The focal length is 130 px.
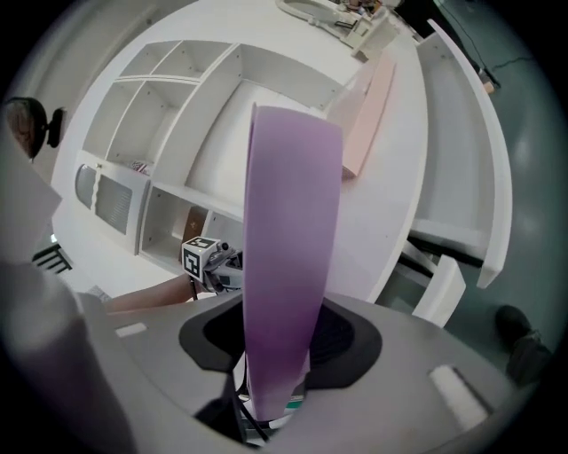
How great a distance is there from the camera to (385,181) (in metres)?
0.135

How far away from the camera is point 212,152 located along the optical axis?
59.4 centimetres

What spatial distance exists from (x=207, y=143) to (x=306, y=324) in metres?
0.810

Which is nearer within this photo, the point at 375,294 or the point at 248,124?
the point at 375,294

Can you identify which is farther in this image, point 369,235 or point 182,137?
point 182,137

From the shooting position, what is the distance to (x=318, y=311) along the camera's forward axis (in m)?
0.075

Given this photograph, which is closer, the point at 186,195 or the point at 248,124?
the point at 186,195

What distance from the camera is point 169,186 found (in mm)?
365

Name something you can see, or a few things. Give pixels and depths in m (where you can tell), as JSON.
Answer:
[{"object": "pink folder", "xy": [368, 106]}, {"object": "purple folder", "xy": [288, 267], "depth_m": 0.069}]

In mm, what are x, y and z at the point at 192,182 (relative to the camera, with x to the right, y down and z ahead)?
(-475, -219, 602)

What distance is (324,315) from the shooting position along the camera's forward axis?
0.074m

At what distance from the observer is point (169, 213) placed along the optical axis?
50.7 cm

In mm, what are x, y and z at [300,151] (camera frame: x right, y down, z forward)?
(8, -36, 61)

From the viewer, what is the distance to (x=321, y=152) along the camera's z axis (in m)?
0.063

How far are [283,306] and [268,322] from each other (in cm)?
1.5

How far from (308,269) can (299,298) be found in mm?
19

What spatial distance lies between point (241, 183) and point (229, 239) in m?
0.309

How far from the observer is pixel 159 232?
46.2 centimetres
